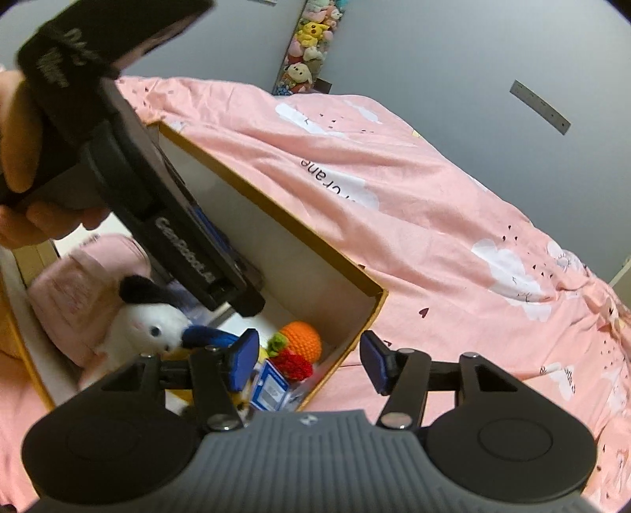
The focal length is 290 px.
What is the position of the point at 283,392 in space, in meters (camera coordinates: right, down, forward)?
(-0.021, 0.101, 0.223)

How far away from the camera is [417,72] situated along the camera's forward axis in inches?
56.56

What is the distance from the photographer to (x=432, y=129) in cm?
157.3

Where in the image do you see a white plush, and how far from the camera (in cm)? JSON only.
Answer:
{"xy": [145, 326], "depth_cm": 18.4}

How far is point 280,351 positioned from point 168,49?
1.55 m

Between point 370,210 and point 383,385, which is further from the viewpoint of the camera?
point 370,210

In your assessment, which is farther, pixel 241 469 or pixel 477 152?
pixel 477 152

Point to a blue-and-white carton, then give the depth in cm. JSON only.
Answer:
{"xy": [272, 388], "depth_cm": 21.2}

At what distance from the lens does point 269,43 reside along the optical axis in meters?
1.49

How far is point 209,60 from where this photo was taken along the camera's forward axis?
4.206 feet

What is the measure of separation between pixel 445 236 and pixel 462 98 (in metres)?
1.51

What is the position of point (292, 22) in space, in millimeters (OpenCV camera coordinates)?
(-114, -1615, 1462)

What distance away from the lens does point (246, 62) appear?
1488 mm

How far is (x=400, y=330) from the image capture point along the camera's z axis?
0.32m

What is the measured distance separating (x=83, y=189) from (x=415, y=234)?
0.39 meters

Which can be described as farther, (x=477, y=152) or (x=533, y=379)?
(x=477, y=152)

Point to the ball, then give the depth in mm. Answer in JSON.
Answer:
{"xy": [303, 338], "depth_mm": 246}

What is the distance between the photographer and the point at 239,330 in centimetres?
27.3

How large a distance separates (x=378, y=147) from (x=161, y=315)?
49.4 centimetres

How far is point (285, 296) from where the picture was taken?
0.29 m
